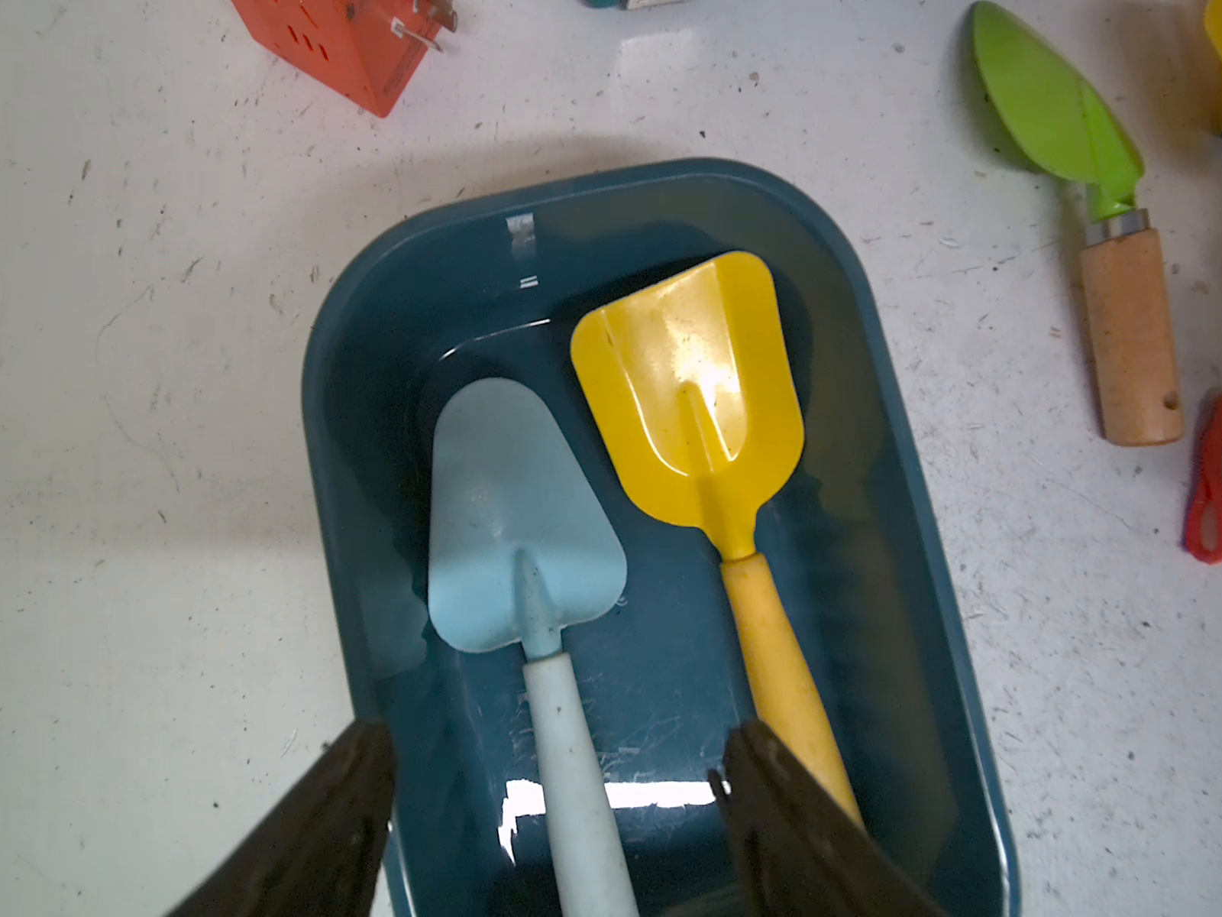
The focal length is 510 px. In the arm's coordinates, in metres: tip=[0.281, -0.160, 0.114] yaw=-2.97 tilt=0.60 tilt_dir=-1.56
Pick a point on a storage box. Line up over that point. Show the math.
Storage box: pixel (922, 555)
Spot straight below the gripper: (533, 639)
Error right in the image: about 0.116 m
Error up in the image: about 0.029 m
Image right, in the arm's axes = (cos(yaw), sin(yaw)) = (cos(-2.97), sin(-2.97)) = (-0.985, -0.171)
Image up, in the arm's axes = (-sin(yaw), cos(yaw)) = (0.171, -0.985)
Move = error right * image right + error up * image up = 0.116 * (-0.985, -0.171) + 0.029 * (0.171, -0.985) = (-0.109, -0.048) m
New position = tip + move = (0.281, -0.160) + (-0.109, -0.048) = (0.172, -0.208) m
Distance to move = sqrt((-0.109)^2 + (-0.048)^2) = 0.119 m
Lined up before moving (within 0.02 m)? 0.119 >= 0.02, so no
